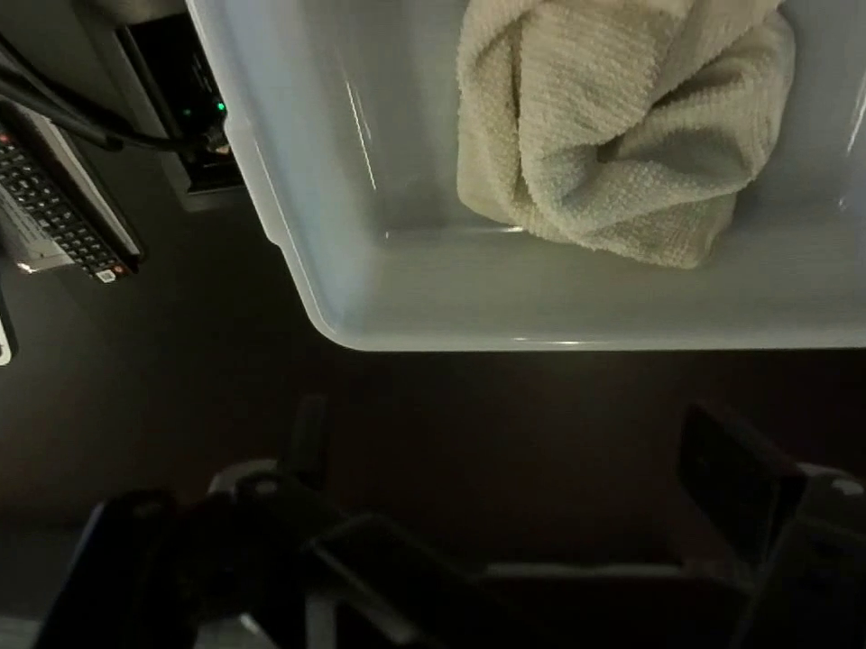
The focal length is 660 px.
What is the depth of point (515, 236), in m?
0.476
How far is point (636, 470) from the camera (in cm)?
66.9
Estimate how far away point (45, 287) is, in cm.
63.1
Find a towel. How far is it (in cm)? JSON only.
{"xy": [624, 91], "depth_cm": 34.4}
